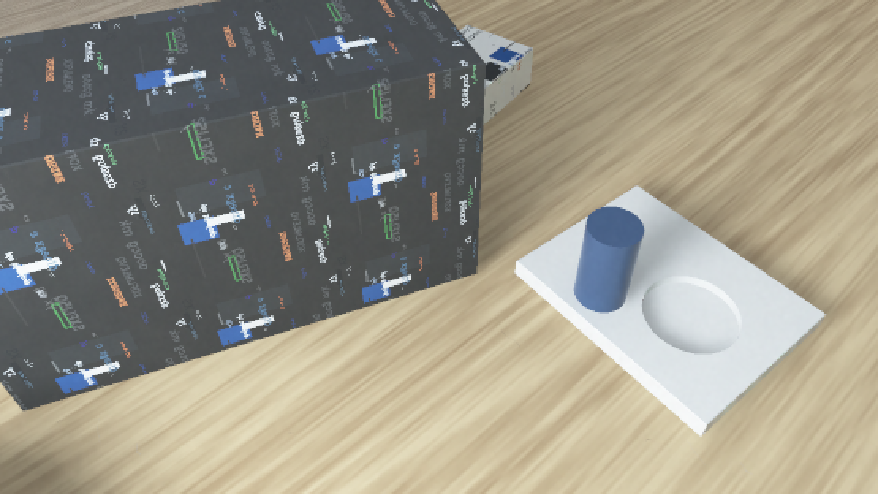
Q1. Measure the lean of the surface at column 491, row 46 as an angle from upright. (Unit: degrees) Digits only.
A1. 90

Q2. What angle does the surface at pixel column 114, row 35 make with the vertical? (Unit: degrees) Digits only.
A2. 90

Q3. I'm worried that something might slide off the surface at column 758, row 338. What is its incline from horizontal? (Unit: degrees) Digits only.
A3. 0

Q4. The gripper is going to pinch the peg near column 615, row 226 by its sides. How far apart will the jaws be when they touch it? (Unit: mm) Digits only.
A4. 29

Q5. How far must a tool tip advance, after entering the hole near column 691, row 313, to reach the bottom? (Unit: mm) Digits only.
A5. 5

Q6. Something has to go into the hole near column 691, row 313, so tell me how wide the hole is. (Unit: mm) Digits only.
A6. 53

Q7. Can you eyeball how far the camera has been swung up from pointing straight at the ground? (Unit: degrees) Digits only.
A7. 43

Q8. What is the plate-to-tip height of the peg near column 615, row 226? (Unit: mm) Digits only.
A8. 52

